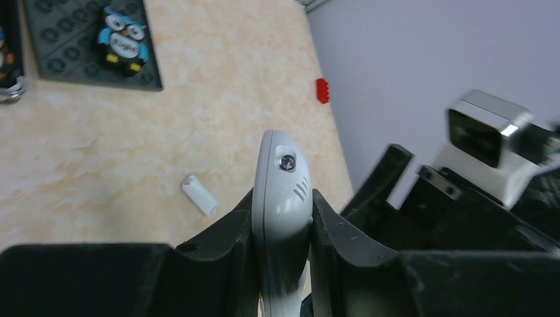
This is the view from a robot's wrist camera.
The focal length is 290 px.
**Question:** What's the distance from my viewpoint to the spot at pixel [279, 47] (centimetres)?
**Answer:** 66.9 centimeters

**Question:** The spot at pixel [300, 138] and the spot at pixel [420, 123]: which is further from the camera?
**Answer:** the spot at pixel [420, 123]

**Question:** How far is it from the spot at pixel [403, 117] over to the spot at pixel [277, 157] (centimetres)?
**Answer:** 76.5 centimeters

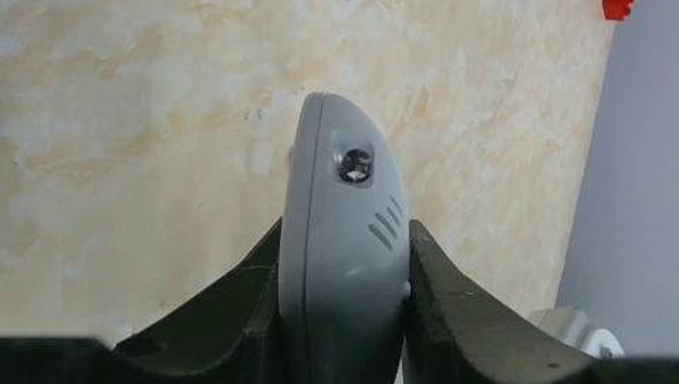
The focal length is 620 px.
**Question:** What's the distance from my viewpoint to the spot at pixel [67, 49] (centimetres)?
**Answer:** 18.2 centimeters

**Question:** The spot at pixel [124, 316] and the spot at pixel [280, 88]: which is further from the camera?
**Answer:** the spot at pixel [280, 88]

**Question:** How far is it from the spot at pixel [29, 171] over to the spot at pixel [124, 316] (centimetres)?
**Answer:** 6.8 centimeters

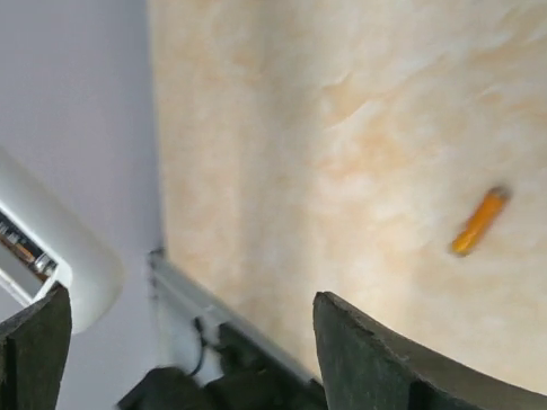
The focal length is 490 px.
**Question:** What's the distance from my viewpoint to the spot at pixel [141, 213] (centimetres)?
**Answer:** 68.8 centimeters

**Question:** The spot at pixel [379, 327] and the spot at pixel [232, 294]: which is further from the camera?
**Answer:** the spot at pixel [232, 294]

**Question:** How far is it from the spot at pixel [157, 349] over to the spot at pixel [20, 391] (centimetres)?
**Answer:** 70.8 centimeters

